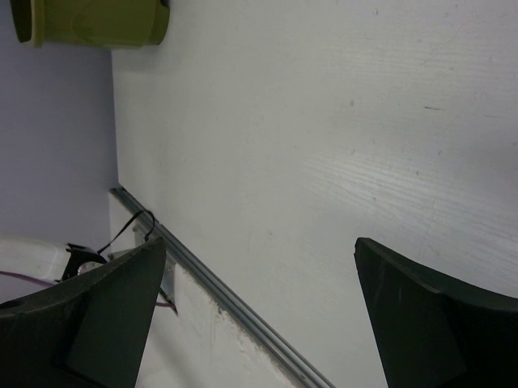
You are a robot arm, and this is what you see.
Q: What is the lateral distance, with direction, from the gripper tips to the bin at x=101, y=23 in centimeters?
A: To line the gripper up with the bin, it needs to move 20.0cm to the left.
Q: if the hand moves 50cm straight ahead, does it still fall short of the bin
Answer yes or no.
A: no
